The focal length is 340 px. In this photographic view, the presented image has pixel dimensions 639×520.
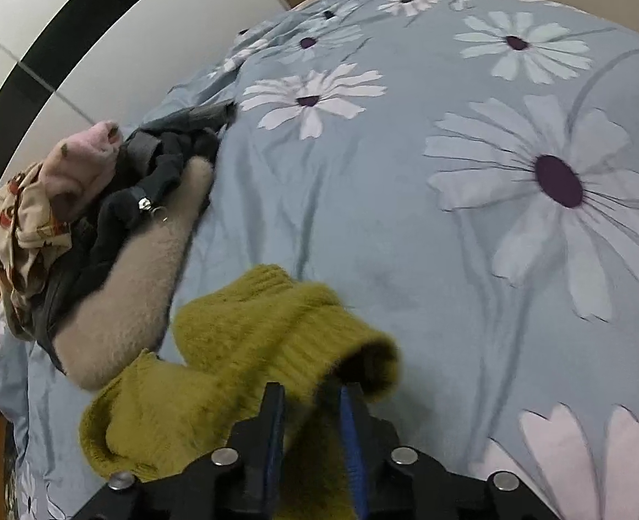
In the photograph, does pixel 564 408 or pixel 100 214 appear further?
pixel 100 214

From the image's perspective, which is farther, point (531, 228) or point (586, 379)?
point (531, 228)

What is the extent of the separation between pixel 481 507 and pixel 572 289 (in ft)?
0.58

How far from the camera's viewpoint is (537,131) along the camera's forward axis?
231 millimetres

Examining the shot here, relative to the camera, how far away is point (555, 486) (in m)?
0.12

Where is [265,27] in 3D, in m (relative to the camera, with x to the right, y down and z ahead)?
(-0.152, -0.708, 0.833)

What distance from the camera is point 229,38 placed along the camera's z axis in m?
1.29

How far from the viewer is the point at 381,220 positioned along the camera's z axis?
274mm

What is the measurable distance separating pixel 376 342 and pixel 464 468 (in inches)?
4.38

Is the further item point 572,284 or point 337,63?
point 337,63

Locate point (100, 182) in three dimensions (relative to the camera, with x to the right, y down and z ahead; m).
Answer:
(-0.284, -0.112, 0.371)

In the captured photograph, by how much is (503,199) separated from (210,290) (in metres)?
0.29

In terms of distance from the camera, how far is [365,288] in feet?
0.84

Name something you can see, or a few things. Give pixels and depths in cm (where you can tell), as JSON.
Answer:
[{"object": "black zipped garment", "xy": [119, 214], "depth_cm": 34.8}, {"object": "patterned garment", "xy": [28, 225], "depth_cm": 28.4}, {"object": "flowered blue bed cover", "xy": [421, 258], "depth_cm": 24.1}, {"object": "mustard knit sweater", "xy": [256, 346]}]

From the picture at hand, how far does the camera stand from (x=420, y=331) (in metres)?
0.22

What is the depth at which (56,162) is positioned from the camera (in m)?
0.31

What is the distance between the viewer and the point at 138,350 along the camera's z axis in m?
0.33

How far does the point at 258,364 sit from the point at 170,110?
2.789 ft
